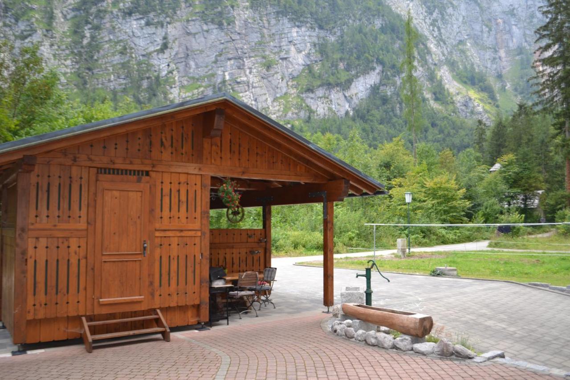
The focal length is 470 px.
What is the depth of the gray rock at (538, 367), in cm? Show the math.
Edge pixels: (528, 365), (548, 370)
Real size ≈ 27.6 cm
Size in the image = sqrt((548 - 528)^2 + (370 - 365)^2) = 21 px
Depth = focal length * real size / size in the image = 470 * 27.6 / 21 = 617.7 cm
